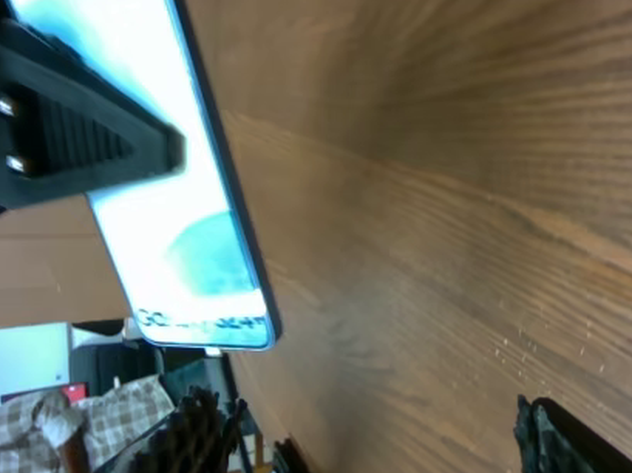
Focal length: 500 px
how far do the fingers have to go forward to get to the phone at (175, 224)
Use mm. Approx. 101 mm.
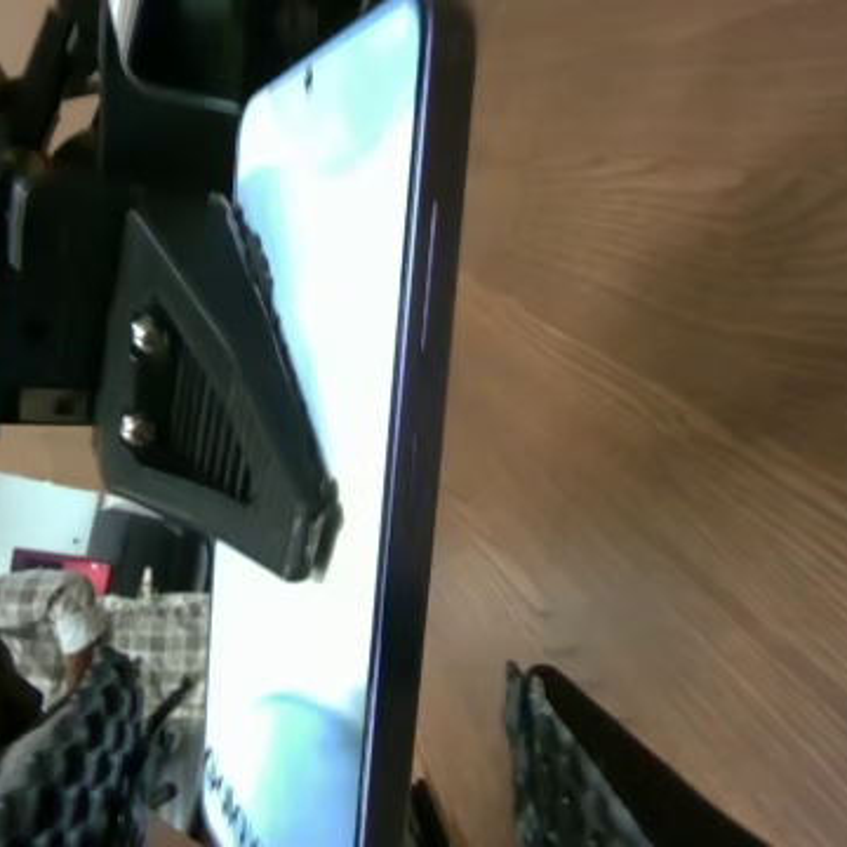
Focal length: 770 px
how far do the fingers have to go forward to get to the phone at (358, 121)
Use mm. Approx. 45 mm.
